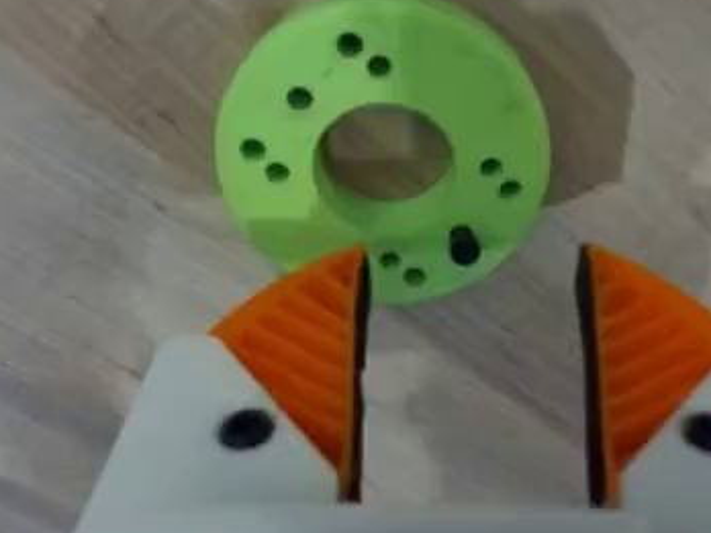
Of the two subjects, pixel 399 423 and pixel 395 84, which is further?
pixel 399 423

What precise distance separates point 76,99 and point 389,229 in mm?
92

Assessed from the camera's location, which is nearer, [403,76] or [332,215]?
[403,76]

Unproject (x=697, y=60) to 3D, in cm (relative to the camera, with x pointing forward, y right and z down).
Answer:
(19.3, 9.4, -5.7)

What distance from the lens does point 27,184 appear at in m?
0.229

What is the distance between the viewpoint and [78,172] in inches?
8.90

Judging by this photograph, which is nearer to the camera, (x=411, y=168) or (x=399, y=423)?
(x=411, y=168)

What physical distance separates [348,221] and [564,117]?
6.8 centimetres

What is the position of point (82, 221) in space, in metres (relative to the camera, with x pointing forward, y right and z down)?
(0.235, -0.080, -0.014)

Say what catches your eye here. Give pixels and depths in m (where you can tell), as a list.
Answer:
- bright-green ring-shaped plastic disc [385, 146]
- small dark screw [462, 248]: 0.201 m

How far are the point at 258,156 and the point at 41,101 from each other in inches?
2.50

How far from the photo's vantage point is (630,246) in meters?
0.226

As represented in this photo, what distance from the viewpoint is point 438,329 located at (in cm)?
24.8

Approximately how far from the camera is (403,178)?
0.712 feet

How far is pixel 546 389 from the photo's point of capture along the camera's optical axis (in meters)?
0.259

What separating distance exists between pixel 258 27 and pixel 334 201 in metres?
0.050

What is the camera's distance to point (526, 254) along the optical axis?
23.0 cm

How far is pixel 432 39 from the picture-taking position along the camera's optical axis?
0.178m
